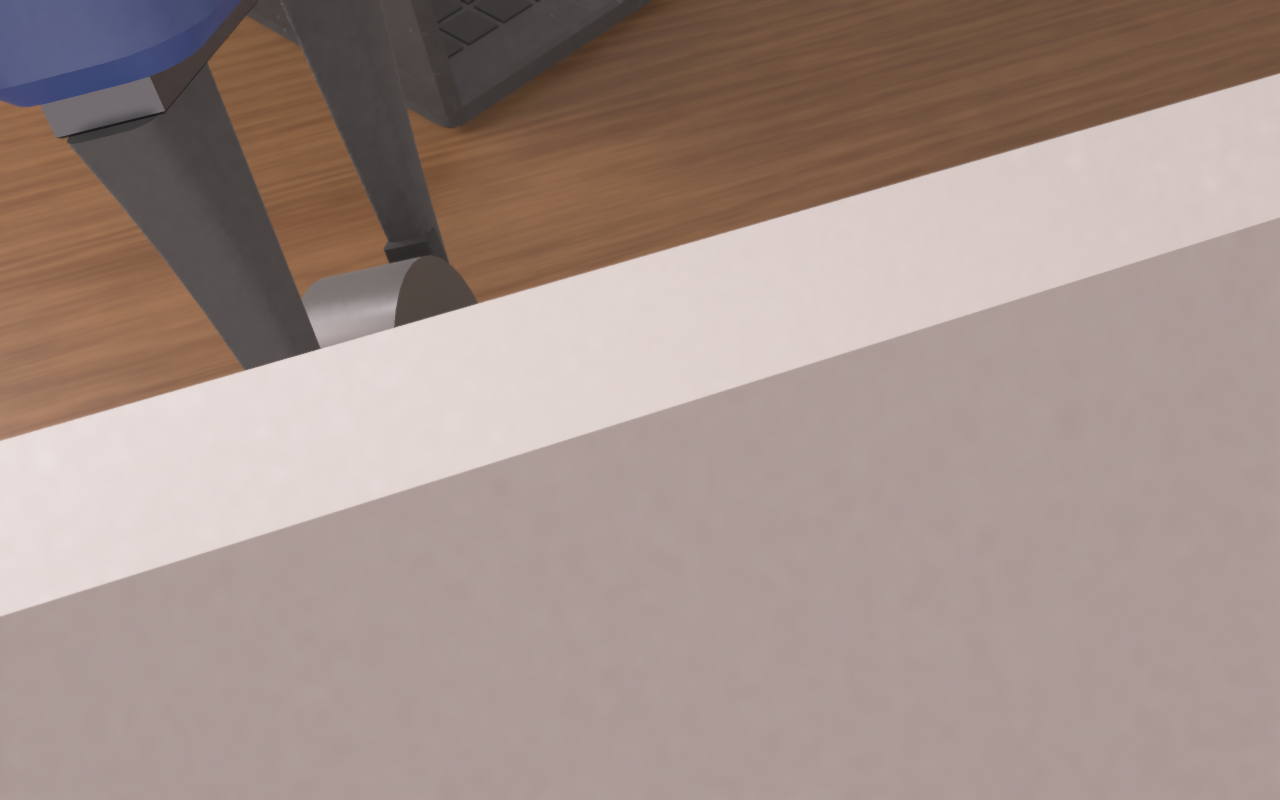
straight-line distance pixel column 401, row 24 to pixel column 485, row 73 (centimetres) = 5
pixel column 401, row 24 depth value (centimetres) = 69
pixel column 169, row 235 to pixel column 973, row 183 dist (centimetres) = 13
